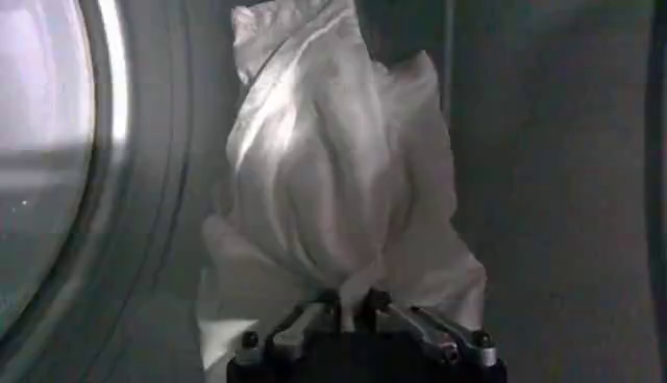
Operator: From this vantage point, how far off is pixel (474, 141)?
Robot: 203 millimetres
Operator: From this vantage point, how far off is pixel (517, 183)?
Robot: 204 millimetres
Operator: From this vantage point, how far off is pixel (566, 222)?
Robot: 205 millimetres
Operator: From this vantage point, how far off is pixel (507, 217)?
Robot: 204 millimetres
Operator: From this vantage point, how far off is pixel (589, 292)?
Robot: 204 millimetres
Operator: From this vantage point, how far off is pixel (483, 97)?
Robot: 204 millimetres
Operator: distance camera pixel (496, 134)
Robot: 204 millimetres
